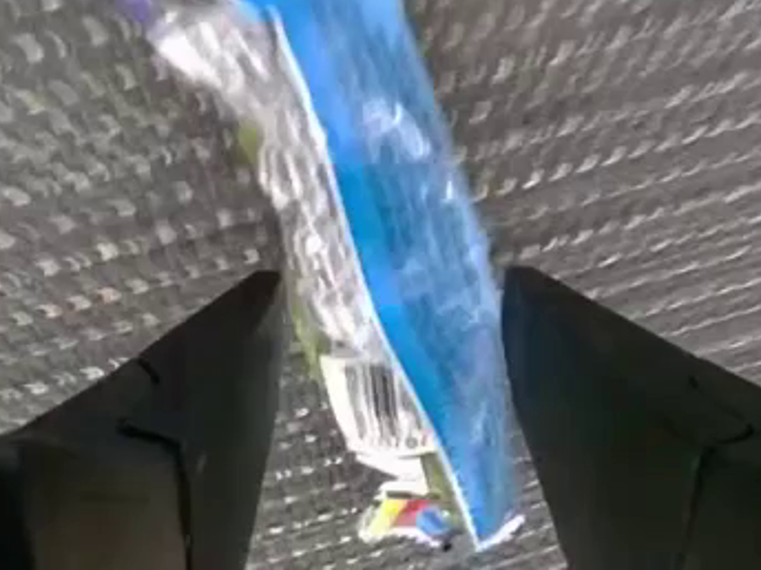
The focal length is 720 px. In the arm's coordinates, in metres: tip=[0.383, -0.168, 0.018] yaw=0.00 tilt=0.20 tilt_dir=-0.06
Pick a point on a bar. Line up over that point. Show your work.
Bar: at (361, 219)
Where the gripper would land: (384, 277)
Offset right in the picture ≈ -0.003 m
Offset up in the picture ≈ 0.010 m
Picture right, in the arm's axes = (cos(yaw), sin(yaw)) = (cos(0.00), sin(0.00)) = (1.000, 0.000)
Picture up, in the arm's axes = (-sin(yaw), cos(yaw)) = (0.000, 1.000)
Move = offset right × picture right + offset up × picture up = -0.003 × (1.000, 0.000) + 0.010 × (0.000, 1.000) = (-0.003, 0.010) m
Target = tip + move = (0.383, -0.168) + (-0.003, 0.010) = (0.380, -0.158) m
Length of the move = √((-0.003)² + 0.010²) = 0.010 m
Lined up before moving (within 0.02 m)? 0.010 < 0.02, so yes
